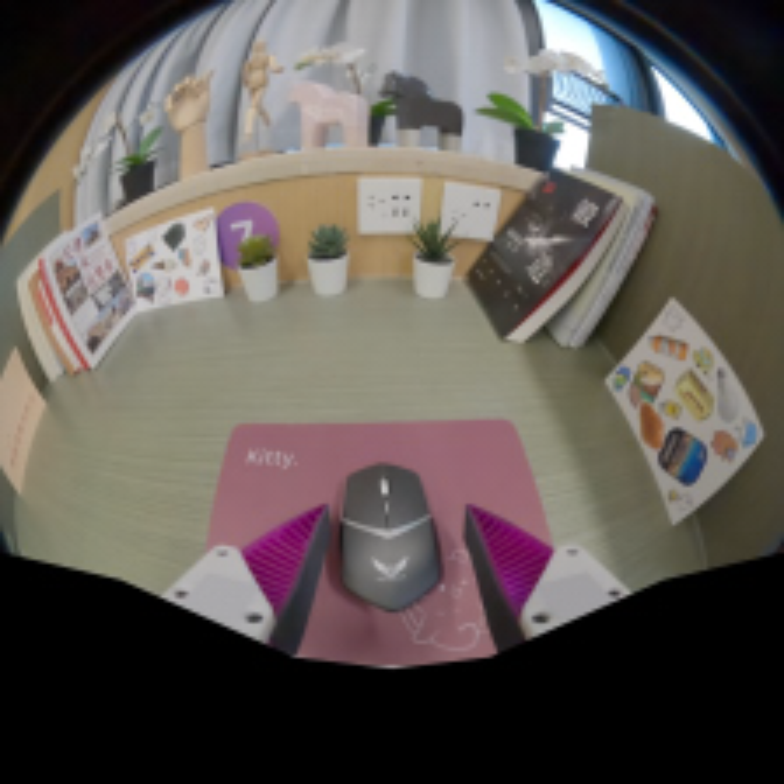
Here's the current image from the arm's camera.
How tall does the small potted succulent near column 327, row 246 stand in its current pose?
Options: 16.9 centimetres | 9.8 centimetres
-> 9.8 centimetres
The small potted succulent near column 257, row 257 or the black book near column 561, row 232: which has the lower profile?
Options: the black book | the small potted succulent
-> the small potted succulent
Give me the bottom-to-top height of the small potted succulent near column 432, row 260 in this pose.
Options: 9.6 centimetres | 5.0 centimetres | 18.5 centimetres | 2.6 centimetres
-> 9.6 centimetres
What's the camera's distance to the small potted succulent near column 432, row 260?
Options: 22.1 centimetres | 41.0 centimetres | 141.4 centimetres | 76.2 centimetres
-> 41.0 centimetres
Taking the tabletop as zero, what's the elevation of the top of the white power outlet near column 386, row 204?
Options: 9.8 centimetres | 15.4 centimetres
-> 15.4 centimetres
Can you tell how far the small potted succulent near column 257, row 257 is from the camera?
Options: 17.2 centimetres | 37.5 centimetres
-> 37.5 centimetres
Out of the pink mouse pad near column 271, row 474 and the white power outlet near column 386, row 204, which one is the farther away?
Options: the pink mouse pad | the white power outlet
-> the white power outlet
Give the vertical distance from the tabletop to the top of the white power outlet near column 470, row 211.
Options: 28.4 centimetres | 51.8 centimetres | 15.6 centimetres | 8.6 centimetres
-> 15.6 centimetres
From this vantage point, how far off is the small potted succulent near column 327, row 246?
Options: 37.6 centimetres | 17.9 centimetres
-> 37.6 centimetres
